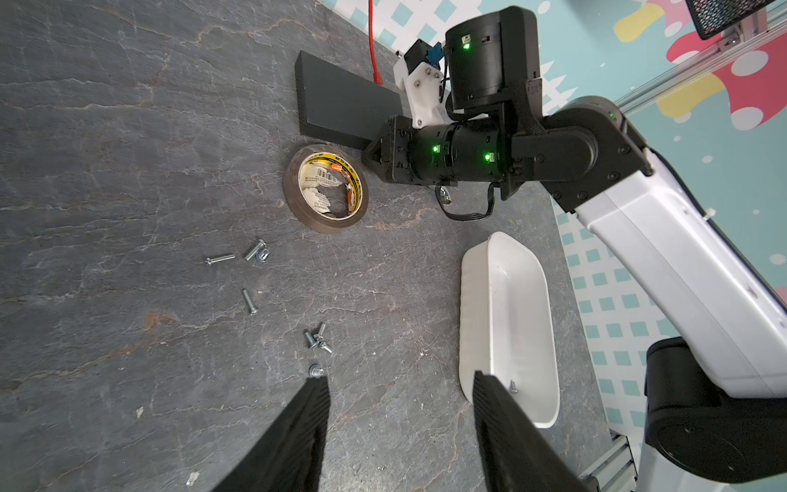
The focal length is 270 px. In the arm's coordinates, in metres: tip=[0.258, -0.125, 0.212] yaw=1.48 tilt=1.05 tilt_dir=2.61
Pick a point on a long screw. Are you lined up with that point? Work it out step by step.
Long screw: at (211, 260)
Where the gripper would land if lowered straight down: (262, 382)
Offset right in the image ≈ -0.061 m
Offset up in the image ≈ 0.092 m
Image right, in the arm's axes = (cos(yaw), sin(yaw)) = (cos(1.48), sin(1.48)) = (0.091, 0.996)
Image up, in the arm's axes = (-sin(yaw), cos(yaw)) = (-0.996, 0.091)
Move = offset right · image right + offset up · image up = -0.061 · (0.091, 0.996) + 0.092 · (-0.996, 0.091) = (-0.097, -0.052) m
New position = tip + move = (0.258, -0.125) + (-0.097, -0.052) = (0.161, -0.177) m
Length of the move = √((-0.097)² + (-0.052)²) = 0.110 m
Lined up (within 0.02 m)? 0.110 ≥ 0.02, so no
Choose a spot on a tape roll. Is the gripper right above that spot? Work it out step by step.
Tape roll: at (318, 159)
Where the gripper would land if lowered straight down: (262, 382)
Offset right in the image ≈ 0.015 m
Offset up in the image ≈ 0.223 m
Image right, in the arm's axes = (cos(yaw), sin(yaw)) = (cos(1.48), sin(1.48)) = (0.091, 0.996)
Image up, in the arm's axes = (-sin(yaw), cos(yaw)) = (-0.996, 0.091)
Move = offset right · image right + offset up · image up = 0.015 · (0.091, 0.996) + 0.223 · (-0.996, 0.091) = (-0.221, 0.035) m
New position = tip + move = (0.258, -0.125) + (-0.221, 0.035) = (0.037, -0.090) m
Length of the move = √((-0.221)² + 0.035²) = 0.224 m
Lined up (within 0.02 m)? 0.224 ≥ 0.02, so no
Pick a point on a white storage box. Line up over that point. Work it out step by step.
White storage box: at (506, 339)
Where the gripper would land if lowered straight down: (262, 382)
Offset right in the image ≈ 0.373 m
Offset up in the image ≈ 0.057 m
Image right, in the arm's axes = (cos(yaw), sin(yaw)) = (cos(1.48), sin(1.48)) = (0.091, 0.996)
Image up, in the arm's axes = (-sin(yaw), cos(yaw)) = (-0.996, 0.091)
Move = offset right · image right + offset up · image up = 0.373 · (0.091, 0.996) + 0.057 · (-0.996, 0.091) = (-0.023, 0.377) m
New position = tip + move = (0.258, -0.125) + (-0.023, 0.377) = (0.235, 0.252) m
Length of the move = √((-0.023)² + 0.377²) = 0.378 m
Lined up before the move (within 0.02 m)? 0.378 ≥ 0.02, so no
